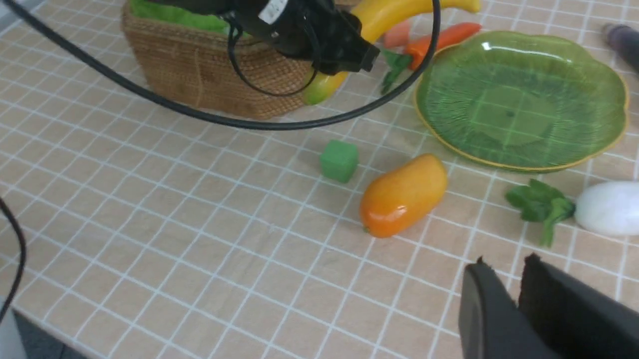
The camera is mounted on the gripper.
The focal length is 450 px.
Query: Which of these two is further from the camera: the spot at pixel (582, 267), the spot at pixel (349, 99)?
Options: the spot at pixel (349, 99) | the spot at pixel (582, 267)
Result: the spot at pixel (349, 99)
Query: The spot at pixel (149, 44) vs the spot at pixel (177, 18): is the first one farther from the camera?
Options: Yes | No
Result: No
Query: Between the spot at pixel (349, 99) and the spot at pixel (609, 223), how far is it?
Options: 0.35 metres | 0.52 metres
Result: 0.35 metres
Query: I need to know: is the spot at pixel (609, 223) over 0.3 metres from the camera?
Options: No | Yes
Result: Yes
